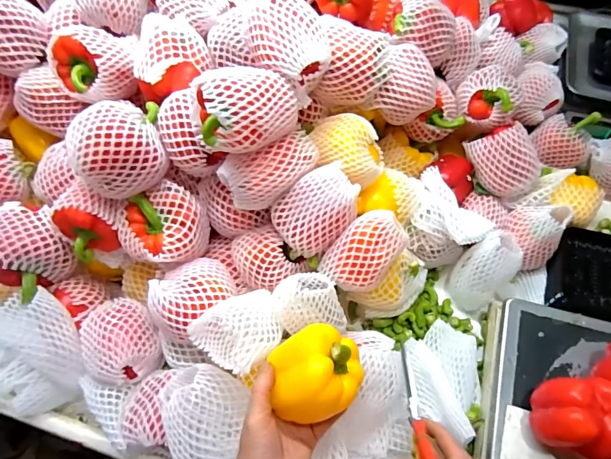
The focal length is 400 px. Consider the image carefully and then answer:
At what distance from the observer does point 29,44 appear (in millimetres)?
591

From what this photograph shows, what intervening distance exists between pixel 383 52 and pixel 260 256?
0.307 meters

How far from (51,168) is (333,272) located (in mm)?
426

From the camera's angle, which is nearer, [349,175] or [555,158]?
[349,175]

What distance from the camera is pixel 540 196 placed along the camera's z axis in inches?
22.00

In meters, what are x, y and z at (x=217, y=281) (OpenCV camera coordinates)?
(-0.106, 0.067, 0.515)

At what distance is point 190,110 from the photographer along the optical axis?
0.490 metres

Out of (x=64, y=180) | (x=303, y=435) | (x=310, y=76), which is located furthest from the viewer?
(x=64, y=180)

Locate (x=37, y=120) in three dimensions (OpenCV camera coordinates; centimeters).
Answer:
(-37.0, -14.9, 62.6)

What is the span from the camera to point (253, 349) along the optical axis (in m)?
0.436

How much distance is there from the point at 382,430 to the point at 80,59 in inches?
24.07

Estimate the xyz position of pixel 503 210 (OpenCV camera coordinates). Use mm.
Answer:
(315, -29, 598)

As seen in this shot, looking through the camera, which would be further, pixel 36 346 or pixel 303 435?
pixel 36 346

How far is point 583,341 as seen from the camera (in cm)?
45.1

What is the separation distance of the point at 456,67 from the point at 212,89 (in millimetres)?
409

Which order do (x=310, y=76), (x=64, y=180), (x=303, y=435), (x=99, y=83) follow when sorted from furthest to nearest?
(x=64, y=180)
(x=99, y=83)
(x=310, y=76)
(x=303, y=435)

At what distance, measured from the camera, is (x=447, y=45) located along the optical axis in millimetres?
600

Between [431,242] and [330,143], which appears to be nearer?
[330,143]

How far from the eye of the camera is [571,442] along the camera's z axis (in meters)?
0.354

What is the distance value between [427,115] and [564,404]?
1.396 ft

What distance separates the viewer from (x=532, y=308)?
0.478 metres

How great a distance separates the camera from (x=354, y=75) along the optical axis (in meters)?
0.516

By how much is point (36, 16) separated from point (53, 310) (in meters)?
0.389
